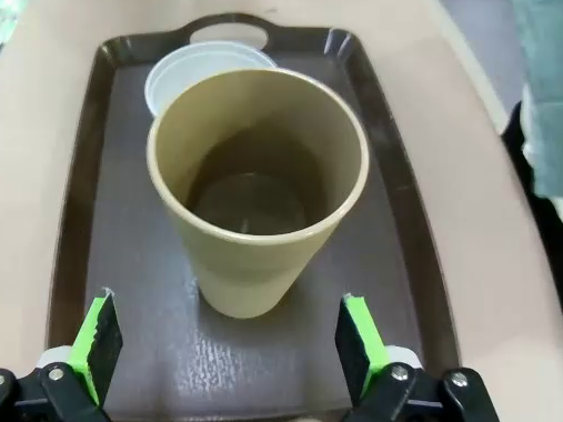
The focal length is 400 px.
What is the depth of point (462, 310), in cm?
27.3
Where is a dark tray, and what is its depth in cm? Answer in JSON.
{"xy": [197, 365], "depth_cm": 26.0}
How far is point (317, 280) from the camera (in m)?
0.290
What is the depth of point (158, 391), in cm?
25.0
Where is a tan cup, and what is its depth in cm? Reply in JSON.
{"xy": [258, 151], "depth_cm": 22.8}
